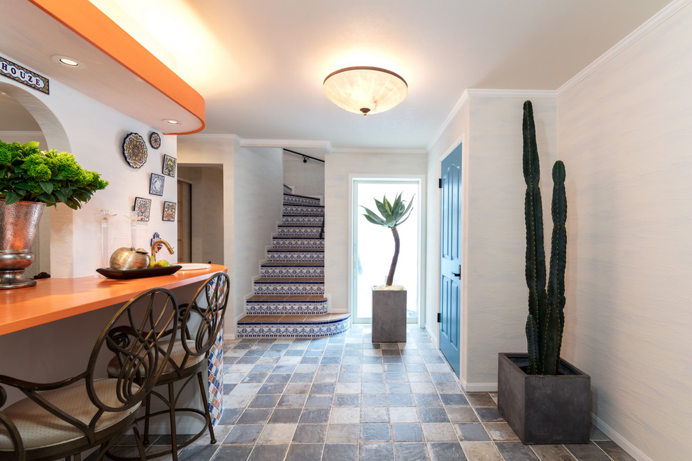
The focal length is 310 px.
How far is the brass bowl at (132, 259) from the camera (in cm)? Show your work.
Opposite edges: (109, 258), (150, 258)
Real size ≈ 21.3 cm
Size in the image = 150 − 109 = 41 px
Depth = focal length × real size / size in the image = 310 × 21.3 / 41 = 161.0 cm
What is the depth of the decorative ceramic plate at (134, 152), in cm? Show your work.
Opposite edges: (134, 132), (134, 168)
Real size ≈ 24.0 cm
Size in the image = 168 − 132 = 36 px
Depth = focal length × real size / size in the image = 310 × 24.0 / 36 = 206.7 cm
